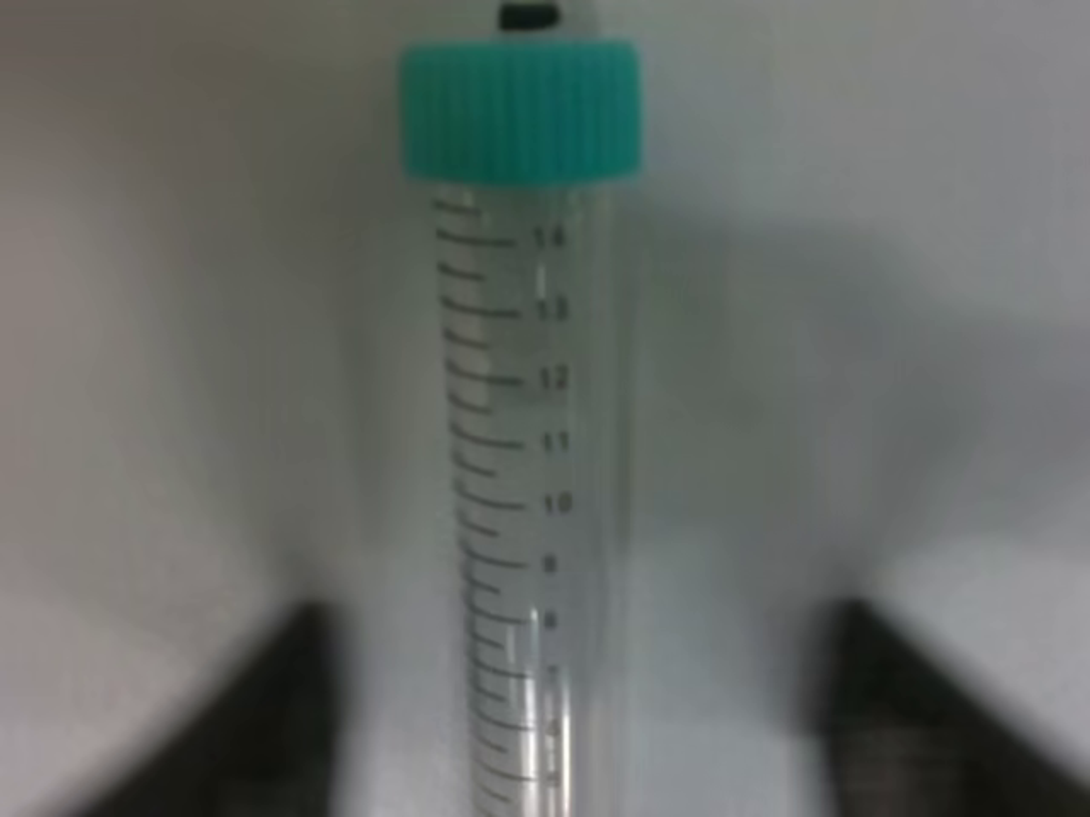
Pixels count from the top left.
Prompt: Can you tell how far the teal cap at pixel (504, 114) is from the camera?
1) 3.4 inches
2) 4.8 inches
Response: 1) 3.4 inches

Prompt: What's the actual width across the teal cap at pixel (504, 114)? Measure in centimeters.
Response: 1.1 centimeters

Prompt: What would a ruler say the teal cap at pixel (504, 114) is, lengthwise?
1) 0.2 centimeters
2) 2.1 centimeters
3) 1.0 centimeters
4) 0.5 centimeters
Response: 2) 2.1 centimeters

